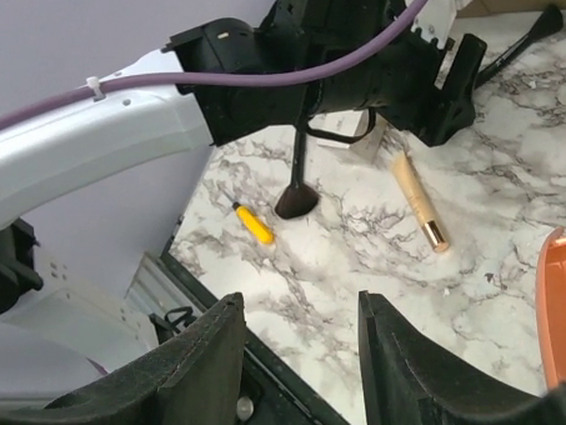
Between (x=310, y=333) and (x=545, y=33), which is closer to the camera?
(x=545, y=33)

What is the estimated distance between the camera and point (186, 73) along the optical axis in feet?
1.063

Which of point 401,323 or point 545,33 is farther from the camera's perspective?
point 545,33

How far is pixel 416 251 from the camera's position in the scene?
0.513 m

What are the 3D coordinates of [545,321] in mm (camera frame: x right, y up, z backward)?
(107, -45, -190)

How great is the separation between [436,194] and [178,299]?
461 millimetres

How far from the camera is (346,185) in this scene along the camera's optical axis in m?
0.608

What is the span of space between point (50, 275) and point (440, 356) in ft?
1.352

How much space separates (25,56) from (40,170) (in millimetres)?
423

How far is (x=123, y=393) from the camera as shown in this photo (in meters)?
0.077

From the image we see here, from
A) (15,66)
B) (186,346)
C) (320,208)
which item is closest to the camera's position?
(186,346)

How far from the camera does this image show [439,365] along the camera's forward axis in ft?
0.277

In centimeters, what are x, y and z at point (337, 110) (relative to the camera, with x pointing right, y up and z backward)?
(4.3, 7.9, -38.3)

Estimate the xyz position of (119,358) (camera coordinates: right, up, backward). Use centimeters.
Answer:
(-17.7, -15.8, -53.7)

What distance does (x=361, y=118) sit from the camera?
22.02 inches

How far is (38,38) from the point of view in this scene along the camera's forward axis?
0.675m

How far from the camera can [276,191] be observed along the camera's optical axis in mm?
696

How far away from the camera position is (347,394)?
0.524 meters

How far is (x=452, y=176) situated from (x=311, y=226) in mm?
196

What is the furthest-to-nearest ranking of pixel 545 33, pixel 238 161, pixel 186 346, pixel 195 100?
pixel 238 161 > pixel 545 33 > pixel 195 100 > pixel 186 346

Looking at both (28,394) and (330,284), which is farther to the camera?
(28,394)

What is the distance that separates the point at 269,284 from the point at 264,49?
0.375 metres

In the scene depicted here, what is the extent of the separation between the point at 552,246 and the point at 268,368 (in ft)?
1.493
